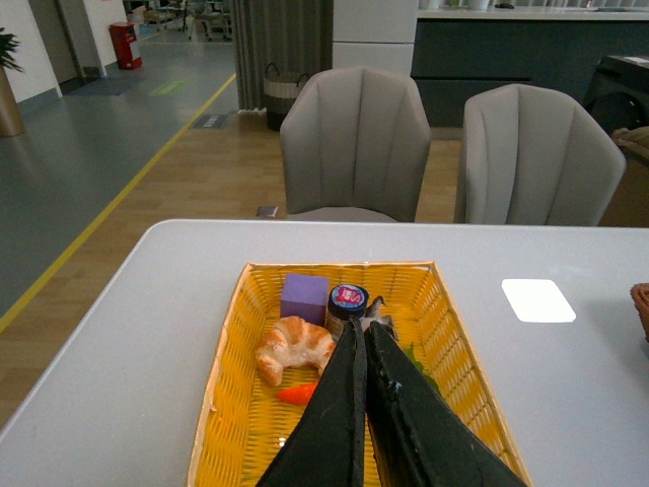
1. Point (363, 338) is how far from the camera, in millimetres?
Its depth is about 90 millimetres.
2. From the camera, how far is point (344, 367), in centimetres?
7.9 centimetres, roughly.
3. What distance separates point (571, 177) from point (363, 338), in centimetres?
It's about 114.7 centimetres.
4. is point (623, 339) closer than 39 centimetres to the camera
No
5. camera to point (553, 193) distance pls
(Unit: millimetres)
It's about 1062 millimetres away.
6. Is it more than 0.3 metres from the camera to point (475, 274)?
Yes
